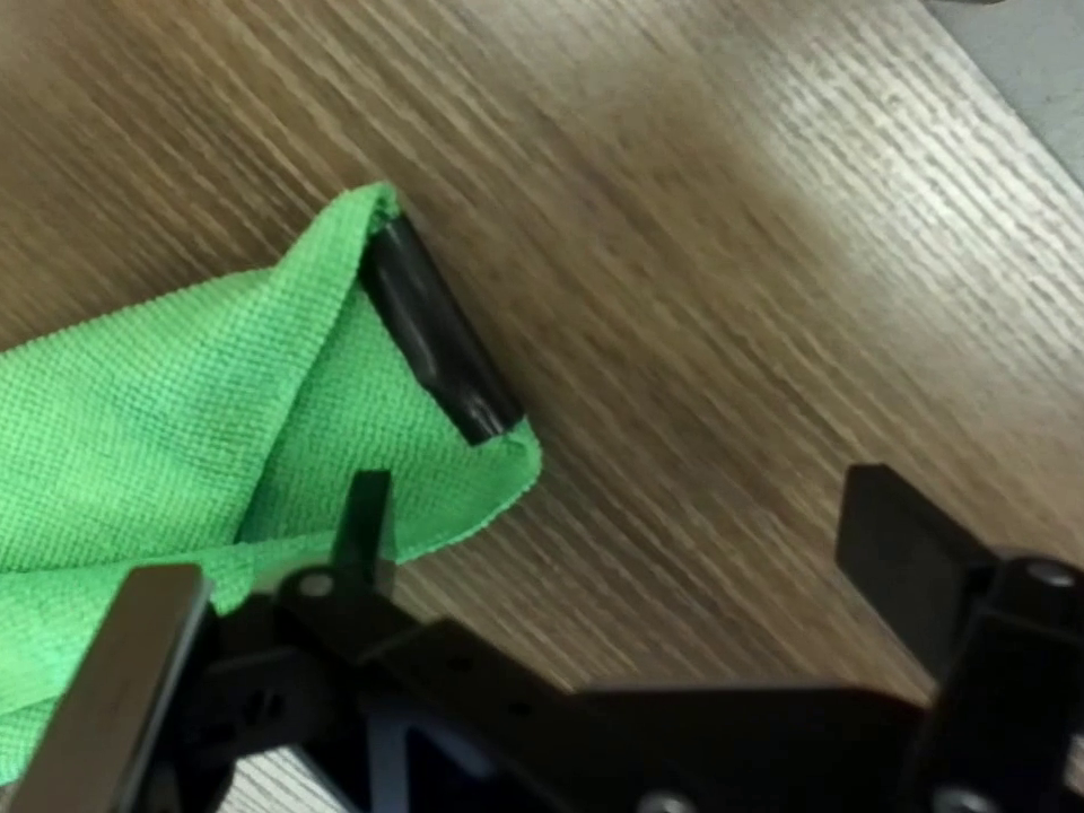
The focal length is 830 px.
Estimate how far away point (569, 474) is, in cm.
18.4
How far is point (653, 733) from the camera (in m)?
0.086
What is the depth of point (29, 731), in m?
0.192
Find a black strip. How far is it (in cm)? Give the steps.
Pixel: (440, 329)
Endpoints: (372, 233), (496, 436)
Apparent size = √((496 - 372)² + (436 - 233)²) = 238 px
Real size ≈ 4.9 cm
Depth = focal length × real size / apparent size = 830 × 4.9 / 238 = 17.1 cm
